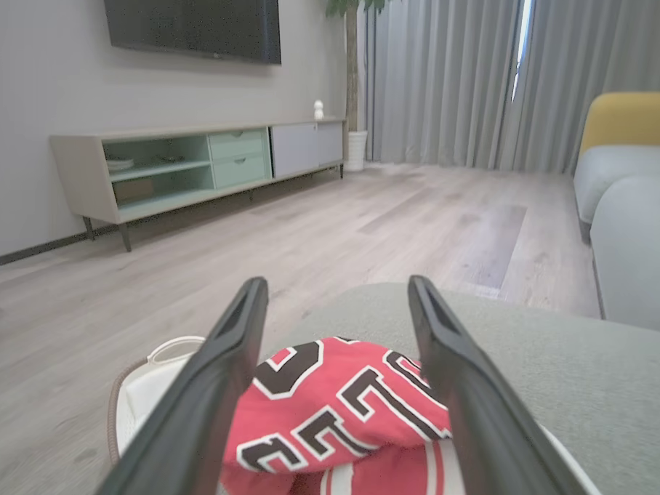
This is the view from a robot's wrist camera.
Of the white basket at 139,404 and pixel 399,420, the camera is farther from the white basket at 139,404.
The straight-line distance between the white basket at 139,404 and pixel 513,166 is 3.5 metres.
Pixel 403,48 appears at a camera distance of 3.5 metres.
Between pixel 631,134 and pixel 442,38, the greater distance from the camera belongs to pixel 442,38.
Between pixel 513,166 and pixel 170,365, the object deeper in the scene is pixel 513,166.
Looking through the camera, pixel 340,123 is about 2.9 metres away.
